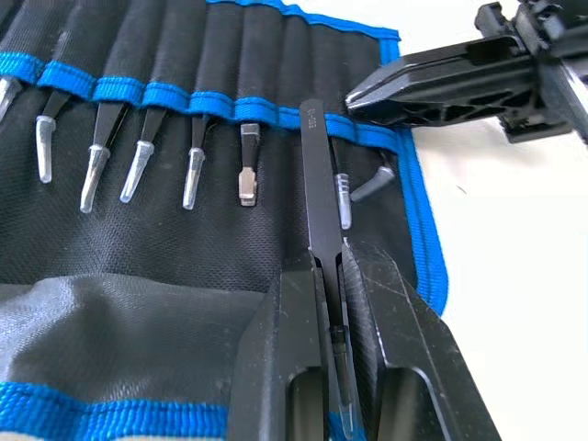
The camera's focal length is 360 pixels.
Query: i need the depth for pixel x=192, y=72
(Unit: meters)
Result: 0.159 meters
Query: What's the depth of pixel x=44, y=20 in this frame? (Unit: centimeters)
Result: 15.5 centimeters
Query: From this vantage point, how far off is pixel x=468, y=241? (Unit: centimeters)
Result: 16.8 centimeters
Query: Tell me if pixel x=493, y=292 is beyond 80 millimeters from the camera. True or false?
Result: true
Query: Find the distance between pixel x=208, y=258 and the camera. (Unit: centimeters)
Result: 12.6 centimeters
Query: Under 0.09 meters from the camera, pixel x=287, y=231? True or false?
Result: false
